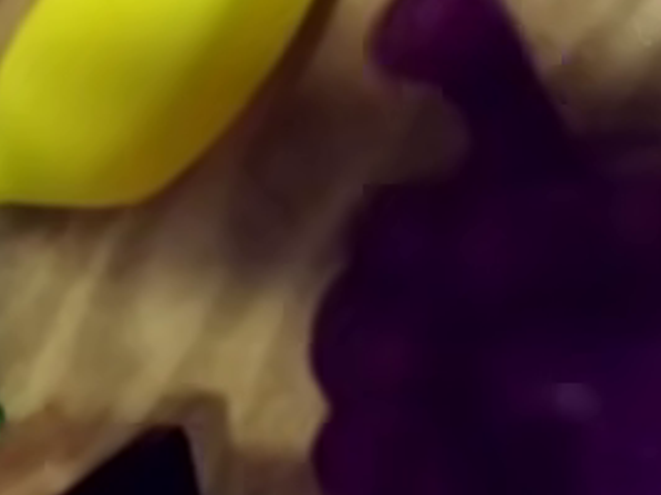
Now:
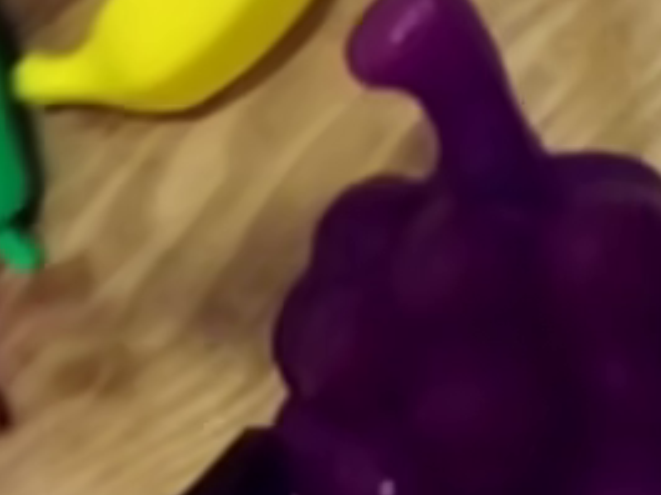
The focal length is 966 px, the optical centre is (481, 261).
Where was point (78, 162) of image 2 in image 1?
[21, 280]
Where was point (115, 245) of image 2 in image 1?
[95, 382]
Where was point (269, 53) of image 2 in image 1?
[261, 85]
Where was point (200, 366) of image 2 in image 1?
out of view
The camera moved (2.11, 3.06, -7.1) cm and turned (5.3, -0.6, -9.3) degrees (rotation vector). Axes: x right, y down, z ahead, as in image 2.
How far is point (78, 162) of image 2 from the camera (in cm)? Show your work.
Match in image 1: (21, 280)
Lens distortion: too large to triangulate
Estimated depth ~ 23.5 cm
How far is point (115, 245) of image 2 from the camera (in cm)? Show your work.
Match in image 1: (95, 382)
Lens distortion: too large to triangulate
Estimated depth ~ 23.7 cm
